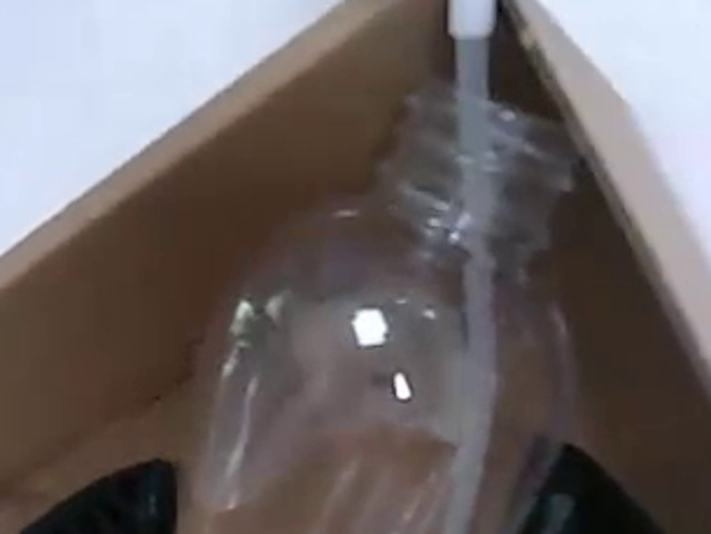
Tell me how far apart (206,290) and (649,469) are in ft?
0.231

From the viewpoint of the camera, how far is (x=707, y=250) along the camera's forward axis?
0.477 ft

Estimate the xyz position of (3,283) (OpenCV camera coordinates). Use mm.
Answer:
(-49, 2, 143)

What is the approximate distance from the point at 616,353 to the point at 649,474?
0.017m

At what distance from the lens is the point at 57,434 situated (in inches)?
7.14

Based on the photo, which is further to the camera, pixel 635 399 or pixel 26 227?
pixel 26 227

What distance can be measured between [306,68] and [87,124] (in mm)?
94

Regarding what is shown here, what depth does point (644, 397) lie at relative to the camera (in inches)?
5.76

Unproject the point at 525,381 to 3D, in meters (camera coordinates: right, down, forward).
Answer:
(0.024, 0.016, 0.151)

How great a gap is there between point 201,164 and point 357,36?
0.027m

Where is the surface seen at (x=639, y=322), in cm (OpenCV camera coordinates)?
(3.9, 0.8, 14.6)

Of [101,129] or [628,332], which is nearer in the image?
[628,332]

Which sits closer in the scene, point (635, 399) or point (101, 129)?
point (635, 399)

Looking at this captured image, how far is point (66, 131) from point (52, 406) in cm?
6.8

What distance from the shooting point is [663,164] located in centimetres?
15.2

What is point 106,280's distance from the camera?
15.1 cm

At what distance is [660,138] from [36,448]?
116mm

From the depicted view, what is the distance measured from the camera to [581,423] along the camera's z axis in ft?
0.496

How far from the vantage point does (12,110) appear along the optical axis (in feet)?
0.742

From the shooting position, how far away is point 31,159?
0.221m

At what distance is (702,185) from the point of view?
14.8 centimetres
